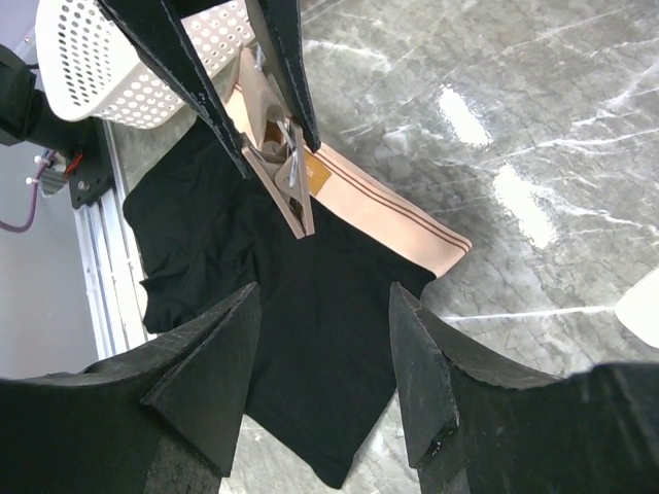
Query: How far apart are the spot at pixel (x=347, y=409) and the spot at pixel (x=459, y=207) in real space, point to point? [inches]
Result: 6.4 in
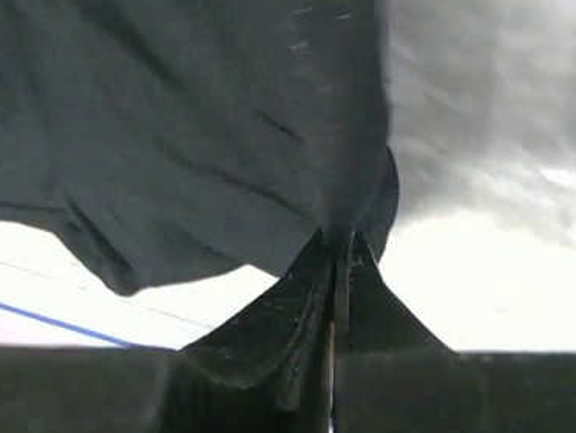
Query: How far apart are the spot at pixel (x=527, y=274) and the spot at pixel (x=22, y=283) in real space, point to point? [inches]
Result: 11.5 in
